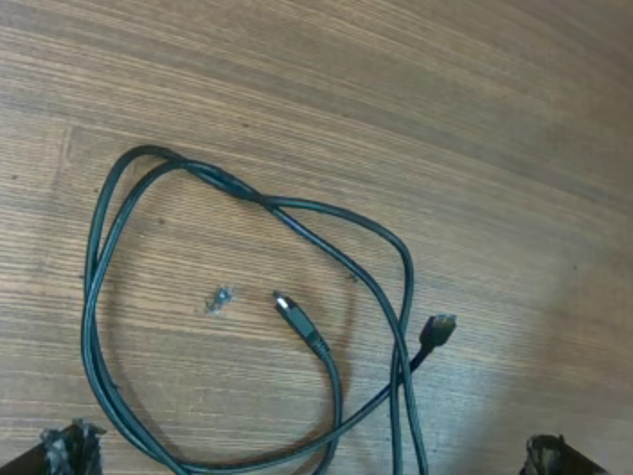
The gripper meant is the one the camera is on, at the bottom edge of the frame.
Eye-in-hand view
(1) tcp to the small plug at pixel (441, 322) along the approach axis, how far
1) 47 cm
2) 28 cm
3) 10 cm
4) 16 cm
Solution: 2) 28 cm
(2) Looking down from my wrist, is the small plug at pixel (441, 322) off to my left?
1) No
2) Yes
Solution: 1) No
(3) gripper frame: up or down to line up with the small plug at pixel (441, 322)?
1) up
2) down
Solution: 2) down
